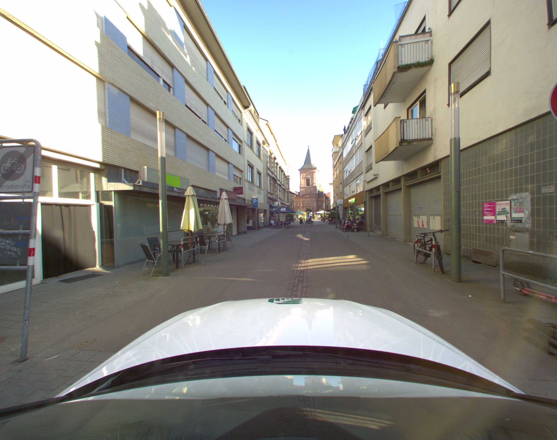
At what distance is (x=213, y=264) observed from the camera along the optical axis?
7.03 meters

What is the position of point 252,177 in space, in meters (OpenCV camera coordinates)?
(-3.46, -4.67, 23.99)

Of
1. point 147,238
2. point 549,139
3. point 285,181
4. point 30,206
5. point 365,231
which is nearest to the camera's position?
point 549,139

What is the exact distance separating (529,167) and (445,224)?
137 inches

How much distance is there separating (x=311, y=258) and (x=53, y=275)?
7.41m

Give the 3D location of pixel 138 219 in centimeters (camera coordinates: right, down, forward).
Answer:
(-519, 2, 754)

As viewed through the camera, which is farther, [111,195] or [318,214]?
[318,214]

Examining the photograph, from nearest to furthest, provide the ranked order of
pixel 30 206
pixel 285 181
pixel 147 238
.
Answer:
pixel 30 206 < pixel 147 238 < pixel 285 181

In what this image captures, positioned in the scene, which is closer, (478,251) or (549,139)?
(549,139)

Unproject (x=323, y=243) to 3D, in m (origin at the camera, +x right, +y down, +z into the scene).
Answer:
(2.40, 1.42, 12.05)

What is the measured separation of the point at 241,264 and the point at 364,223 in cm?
1530

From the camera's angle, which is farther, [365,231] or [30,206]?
[365,231]

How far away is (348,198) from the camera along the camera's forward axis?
89.6 feet

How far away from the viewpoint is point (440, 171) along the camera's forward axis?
8.23 m

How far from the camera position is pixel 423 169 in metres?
9.72

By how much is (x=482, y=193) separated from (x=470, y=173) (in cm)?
82

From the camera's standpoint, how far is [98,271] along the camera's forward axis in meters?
6.23

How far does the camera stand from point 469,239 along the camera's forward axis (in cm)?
682

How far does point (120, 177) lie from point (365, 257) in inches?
352

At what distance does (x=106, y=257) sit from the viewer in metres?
6.65

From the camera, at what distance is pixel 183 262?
728 centimetres

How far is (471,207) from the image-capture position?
6690 mm

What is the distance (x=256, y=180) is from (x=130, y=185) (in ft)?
63.4
